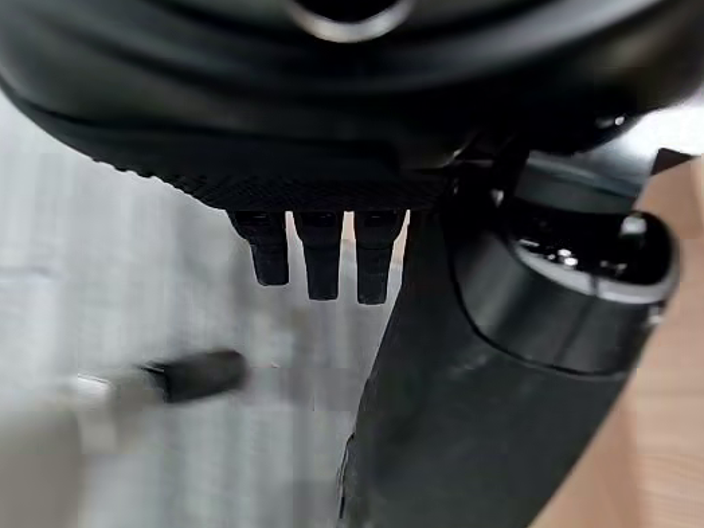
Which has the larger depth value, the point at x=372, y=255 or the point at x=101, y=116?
The point at x=372, y=255 is further away.

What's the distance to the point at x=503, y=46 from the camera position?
Approximately 46 millimetres.

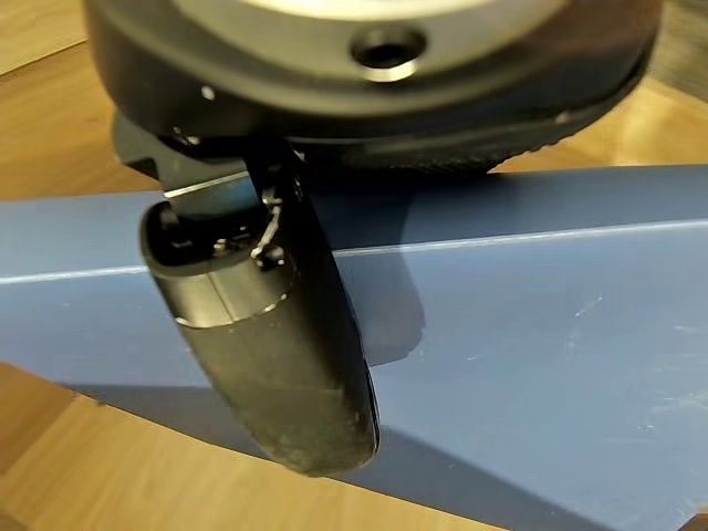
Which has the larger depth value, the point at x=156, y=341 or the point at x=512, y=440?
The point at x=512, y=440 is further away.

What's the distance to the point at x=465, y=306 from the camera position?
Approximately 100 millimetres.

